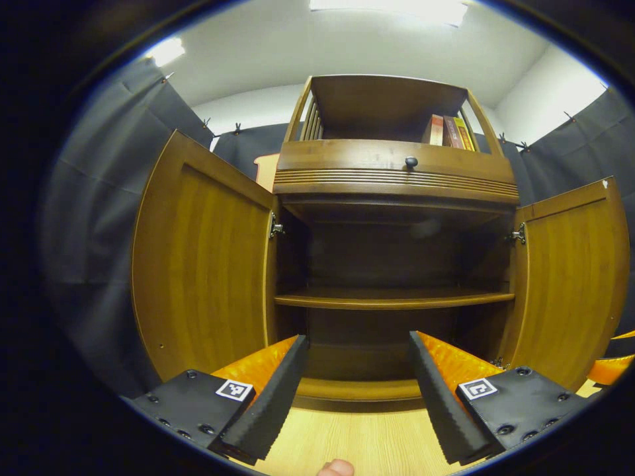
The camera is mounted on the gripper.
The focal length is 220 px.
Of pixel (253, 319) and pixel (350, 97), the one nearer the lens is pixel (253, 319).
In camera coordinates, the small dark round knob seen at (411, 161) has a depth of 379 millimeters.
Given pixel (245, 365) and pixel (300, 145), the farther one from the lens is pixel (300, 145).
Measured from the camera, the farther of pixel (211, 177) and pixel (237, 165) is pixel (237, 165).
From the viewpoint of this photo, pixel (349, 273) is 725 millimeters away.
